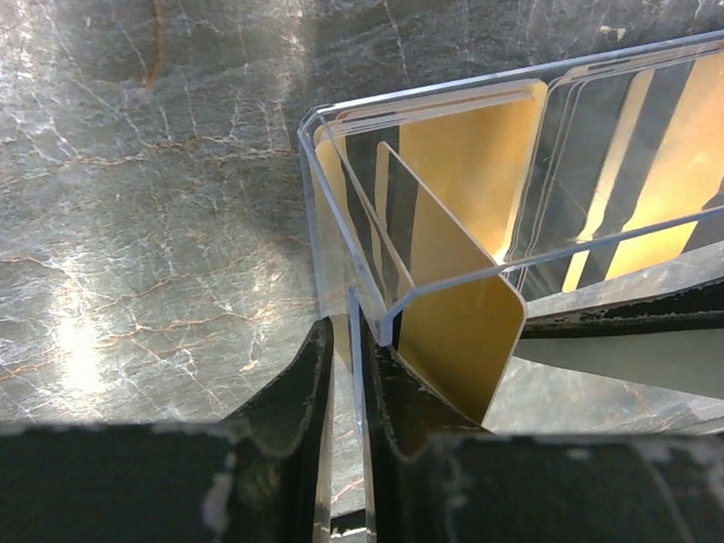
Please estimate how far the point at <178, 125> lies from the point at <637, 341>. Report lengths in mm. Answer in JSON.
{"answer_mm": 111}
Give me the range from the camera to the point at <468, 104>. Report lengths in mm. Answer in JSON.
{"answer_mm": 131}
The point at <674, 300> is how far from the point at <494, 40> (mm)? Answer in JSON.
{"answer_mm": 73}
Would the point at <178, 125> be more than 270 mm from the camera in this shot? Answer in JSON.
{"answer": false}
